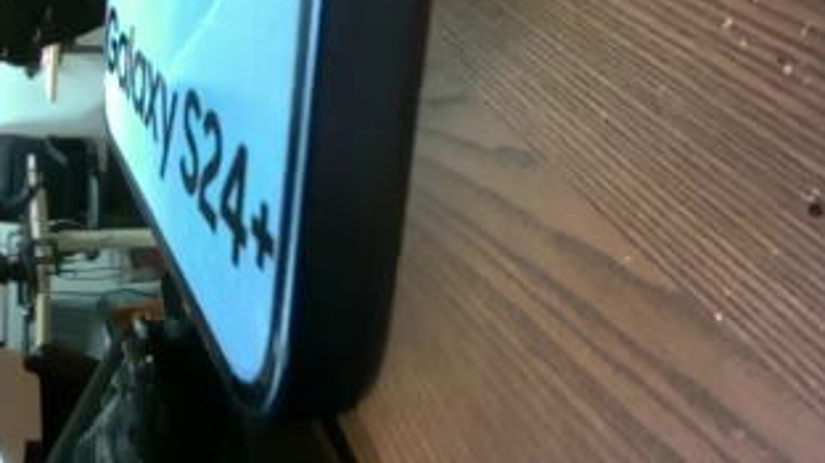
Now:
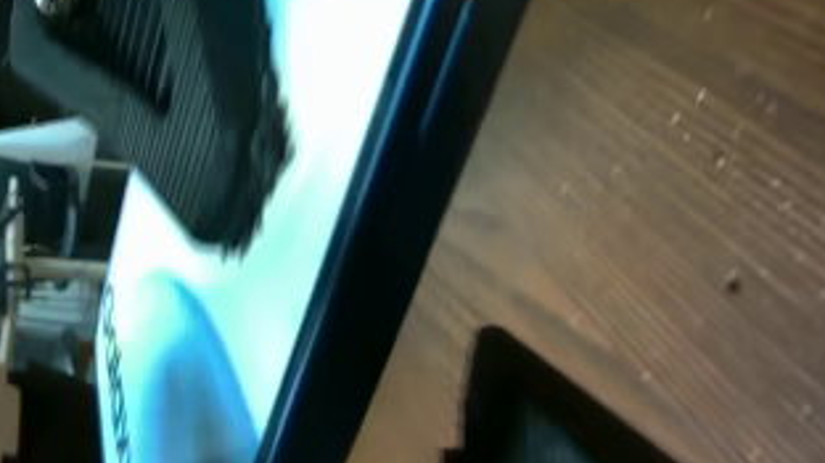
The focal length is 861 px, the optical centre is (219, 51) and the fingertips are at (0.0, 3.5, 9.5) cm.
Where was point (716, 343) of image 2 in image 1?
[799, 275]
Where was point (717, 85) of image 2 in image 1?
out of view
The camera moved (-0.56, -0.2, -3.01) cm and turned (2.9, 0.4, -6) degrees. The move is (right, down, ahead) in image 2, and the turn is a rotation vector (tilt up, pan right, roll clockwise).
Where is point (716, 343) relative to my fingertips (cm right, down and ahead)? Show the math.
Same point in image 1: (799, 275)
Lens distortion: small
Corrected for the turn = (799, 275) rotated by (-2.9, -0.4, 6) degrees = (771, 381)
Disparity in x = 771 - 716 = 55 px
Pixels from centre = 771 - 219 = 552 px
Depth = (focal length × move right - pixels from centre × move ahead) / disparity = (861 × (-0.56) - 552 × (-3.01)) / 55 = (-482.16 - (-1661.52)) / 55 = 1179.36 / 55 = 21.4 cm
Right of the camera ≈ 12.5 cm
Down from the camera ≈ 7.4 cm
From the fingertips = (right, down, depth) - fingertips = (12.5, 7.4, 21.4) - (0.0, 3.5, 9.5) = (12.5, 3.9, 11.9) cm
Would the fingertips close on that exact spot? no
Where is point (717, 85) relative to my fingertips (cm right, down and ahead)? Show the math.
Same point in image 1: out of view, so can't triangulate
Depth by eye ≈ 22.8 cm
Right of the camera = (x - centre x) × depth / focal length = (717 - 219) × 22.8 / 861 = 13.2 cm
Down from the camera = (y - centre y) × depth / focal length = (85 - 51) × 22.8 / 861 = 0.9 cm
From the fingertips = (right, down, depth) - fingertips = (13.2, 0.9, 22.8) - (0.0, 3.5, 9.5) = (13.2, -2.6, 13.3) cm
Would the fingertips close on that exact spot? no
